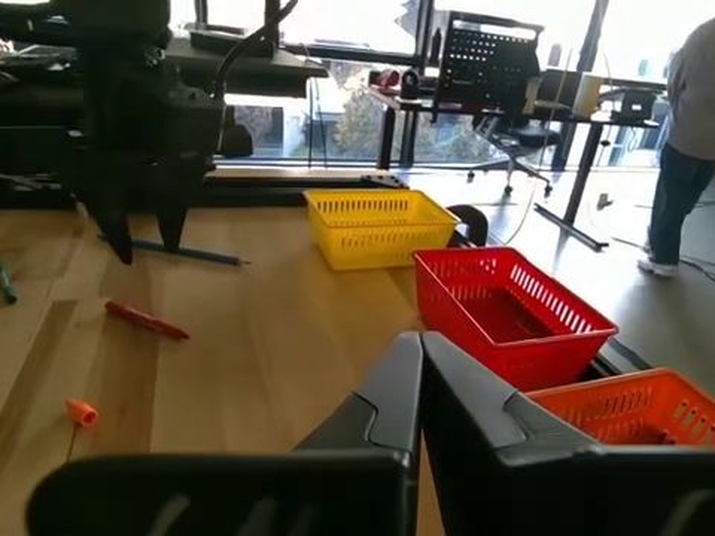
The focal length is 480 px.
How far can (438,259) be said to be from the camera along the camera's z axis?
450 millimetres

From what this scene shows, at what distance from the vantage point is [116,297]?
1.428ft

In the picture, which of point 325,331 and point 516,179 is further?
point 516,179

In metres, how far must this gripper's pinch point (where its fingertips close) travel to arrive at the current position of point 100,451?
0.259

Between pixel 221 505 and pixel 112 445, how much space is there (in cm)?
30.3

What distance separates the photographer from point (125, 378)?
344 mm

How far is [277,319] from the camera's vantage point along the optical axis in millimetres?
429

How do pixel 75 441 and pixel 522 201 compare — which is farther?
pixel 522 201

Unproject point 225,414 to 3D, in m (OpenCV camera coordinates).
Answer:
(-0.087, 0.097, 0.322)

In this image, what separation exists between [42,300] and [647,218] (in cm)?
401.7

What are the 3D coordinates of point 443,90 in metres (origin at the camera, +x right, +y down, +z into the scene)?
(0.403, -0.831, 2.238)

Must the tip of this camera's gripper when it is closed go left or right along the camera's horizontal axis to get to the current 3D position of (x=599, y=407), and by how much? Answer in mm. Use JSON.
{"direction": "right", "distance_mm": 137}

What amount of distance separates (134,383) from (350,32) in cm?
344.2

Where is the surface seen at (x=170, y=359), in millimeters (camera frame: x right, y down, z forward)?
(-140, 69, 367)

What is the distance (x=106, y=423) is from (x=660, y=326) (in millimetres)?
2401

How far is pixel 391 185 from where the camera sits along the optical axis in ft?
2.417

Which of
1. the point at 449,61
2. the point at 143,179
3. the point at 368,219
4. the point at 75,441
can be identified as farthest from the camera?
the point at 449,61

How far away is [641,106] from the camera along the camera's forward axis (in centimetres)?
259.7

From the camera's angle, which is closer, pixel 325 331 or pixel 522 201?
pixel 325 331

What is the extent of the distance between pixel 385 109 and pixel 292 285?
90.39 inches

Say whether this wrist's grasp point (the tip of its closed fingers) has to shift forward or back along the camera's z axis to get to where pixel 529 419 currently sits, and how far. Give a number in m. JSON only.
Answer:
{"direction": "back", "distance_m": 0.044}

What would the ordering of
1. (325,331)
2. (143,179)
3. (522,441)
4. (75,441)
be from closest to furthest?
(522,441)
(75,441)
(143,179)
(325,331)

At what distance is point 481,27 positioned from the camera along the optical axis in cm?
214.7

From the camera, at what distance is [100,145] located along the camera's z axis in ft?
1.048

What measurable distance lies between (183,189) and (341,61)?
3.248 meters

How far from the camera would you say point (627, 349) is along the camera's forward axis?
1.948m

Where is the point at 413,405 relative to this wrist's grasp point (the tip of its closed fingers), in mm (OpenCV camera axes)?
(-7, 1, -39)
